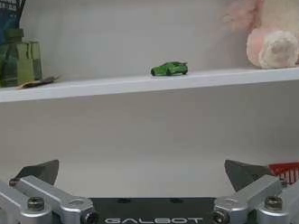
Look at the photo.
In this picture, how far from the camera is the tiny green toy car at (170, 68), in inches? 25.0
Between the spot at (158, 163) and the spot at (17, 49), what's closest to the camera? spot at (17, 49)
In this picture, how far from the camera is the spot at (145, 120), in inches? 33.0
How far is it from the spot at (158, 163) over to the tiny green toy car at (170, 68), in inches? 11.7
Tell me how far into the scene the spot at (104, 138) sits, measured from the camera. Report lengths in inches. 33.4
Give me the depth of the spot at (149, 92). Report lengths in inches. 32.6
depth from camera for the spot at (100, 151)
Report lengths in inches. 33.6
